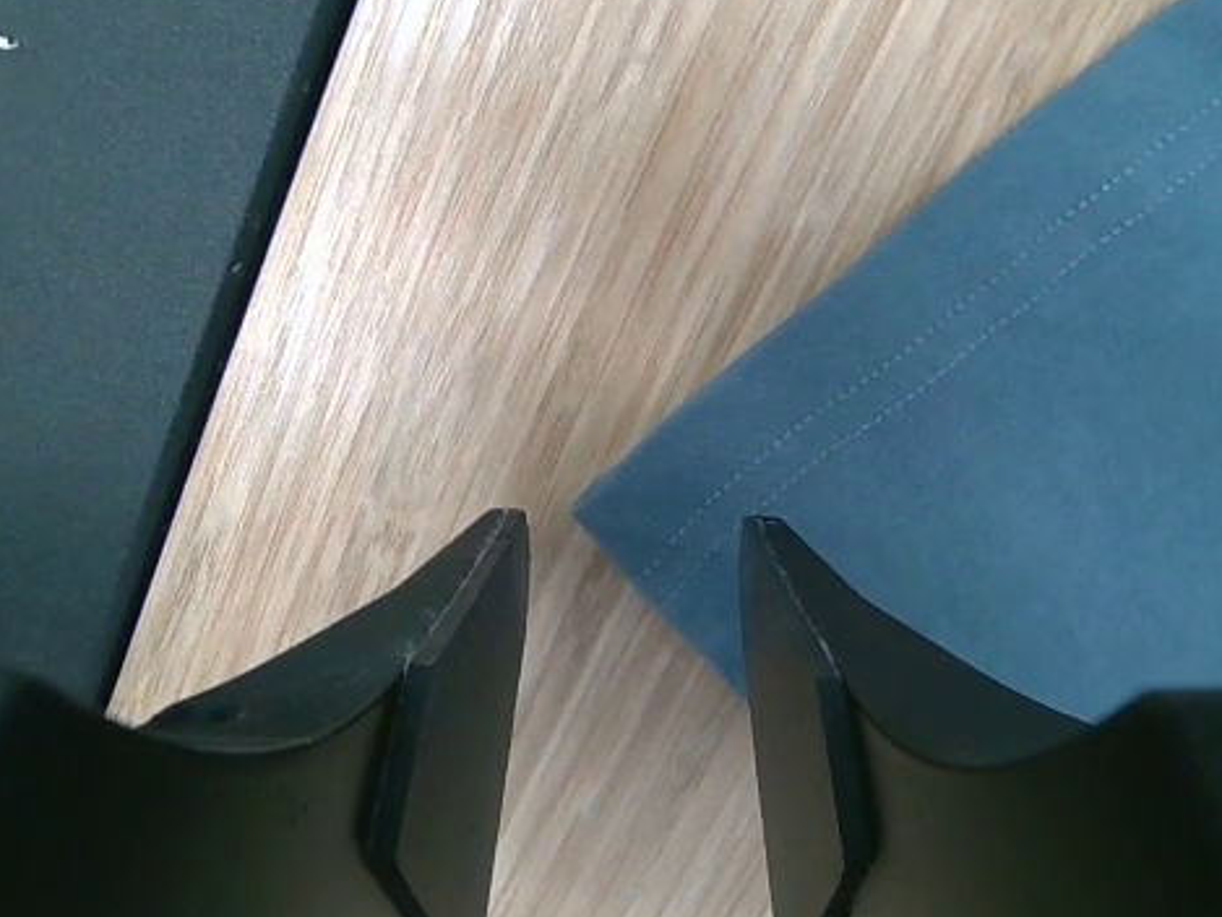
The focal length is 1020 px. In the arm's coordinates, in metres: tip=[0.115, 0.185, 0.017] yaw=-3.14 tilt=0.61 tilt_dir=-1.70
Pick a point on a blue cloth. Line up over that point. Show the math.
Blue cloth: at (1124, 423)
Where the gripper would land: (622, 523)
Offset right in the picture ≈ 0.079 m
Offset up in the picture ≈ 0.016 m
Picture right, in the arm's axes = (cos(yaw), sin(yaw)) = (cos(-3.14), sin(-3.14)) = (-1.000, -0.002)
Picture up, in the arm's axes = (-sin(yaw), cos(yaw)) = (0.002, -1.000)
Move = offset right × picture right + offset up × picture up = 0.079 × (-1.000, -0.002) + 0.016 × (0.002, -1.000) = (-0.079, -0.016) m
Target = tip + move = (0.115, 0.185) + (-0.079, -0.016) = (0.036, 0.169) m
Distance to move = √((-0.079)² + (-0.016)²) = 0.081 m
Lined up before the move (within 0.02 m)? 0.081 ≥ 0.02, so no
